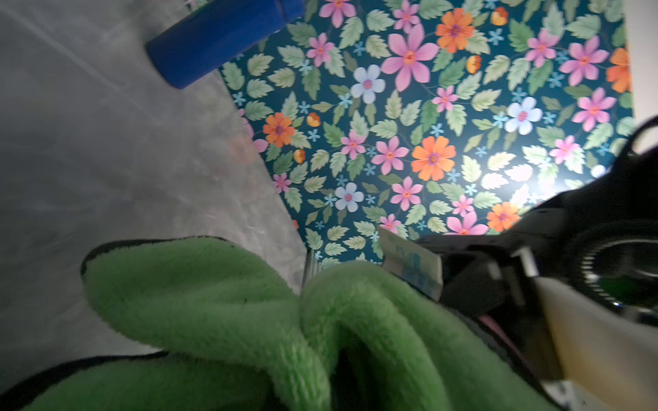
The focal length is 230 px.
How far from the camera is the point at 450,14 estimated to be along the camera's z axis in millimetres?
549

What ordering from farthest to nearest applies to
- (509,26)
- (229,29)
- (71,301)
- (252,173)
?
(509,26) > (252,173) > (229,29) > (71,301)

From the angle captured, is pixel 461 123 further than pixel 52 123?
Yes

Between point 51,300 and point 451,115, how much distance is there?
2.454 ft

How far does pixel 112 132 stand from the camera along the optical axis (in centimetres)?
22.1

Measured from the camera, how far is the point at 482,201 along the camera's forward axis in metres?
0.661

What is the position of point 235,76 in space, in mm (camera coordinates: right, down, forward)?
(-215, -318, 601)

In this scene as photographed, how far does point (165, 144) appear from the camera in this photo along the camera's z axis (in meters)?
0.286

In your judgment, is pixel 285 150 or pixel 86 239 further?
pixel 285 150

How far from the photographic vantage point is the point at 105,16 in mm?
271

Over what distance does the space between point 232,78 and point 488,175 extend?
74.0 centimetres

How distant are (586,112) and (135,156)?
3.116 feet

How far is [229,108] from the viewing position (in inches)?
20.53

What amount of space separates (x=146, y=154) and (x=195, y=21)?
0.182 metres

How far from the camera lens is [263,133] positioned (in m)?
0.638

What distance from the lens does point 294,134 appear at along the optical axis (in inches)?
25.10

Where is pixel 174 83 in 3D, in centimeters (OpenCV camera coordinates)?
(-21.2, -17.1, 34.0)

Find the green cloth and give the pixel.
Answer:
(213,302)
